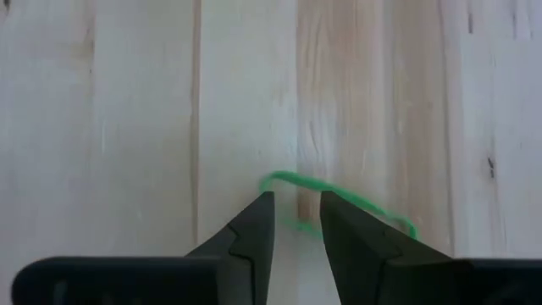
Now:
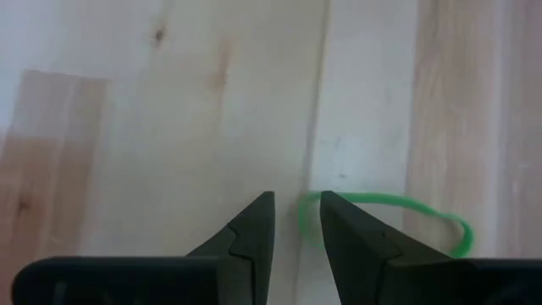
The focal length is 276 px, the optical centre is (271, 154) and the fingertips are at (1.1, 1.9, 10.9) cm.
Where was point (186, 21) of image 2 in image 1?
out of view
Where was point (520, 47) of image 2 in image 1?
out of view
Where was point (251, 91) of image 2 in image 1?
[126, 58]
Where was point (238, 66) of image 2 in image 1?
[104, 30]
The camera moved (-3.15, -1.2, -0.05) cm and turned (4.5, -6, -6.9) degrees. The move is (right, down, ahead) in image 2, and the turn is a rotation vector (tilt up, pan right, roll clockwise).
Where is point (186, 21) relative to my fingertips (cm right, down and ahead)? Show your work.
In image 1: out of view, so can't triangulate
Depth by eye ≈ 12.9 cm
Right of the camera = (x - centre x) · depth / focal length = (186 - 271) · 12.9 / 276 = -4.0 cm
Down from the camera = (y - centre y) · depth / focal length = (21 - 154) · 12.9 / 276 = -6.2 cm
From the fingertips = (right, down, depth) - fingertips = (-4.0, -6.2, 12.9) - (1.1, 1.9, 10.9) = (-5.1, -8.1, 2.0) cm
Between the fingers? no
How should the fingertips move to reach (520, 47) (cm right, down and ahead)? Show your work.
In image 1: out of view, so can't triangulate
Depth by eye ≈ 13.5 cm
Right of the camera = (x - centre x) · depth / focal length = (520 - 271) · 13.5 / 276 = 12.2 cm
Down from the camera = (y - centre y) · depth / focal length = (47 - 154) · 13.5 / 276 = -5.2 cm
From the fingertips = (right, down, depth) - fingertips = (12.2, -5.2, 13.5) - (1.1, 1.9, 10.9) = (11.1, -7.1, 2.6) cm
Between the fingers? no
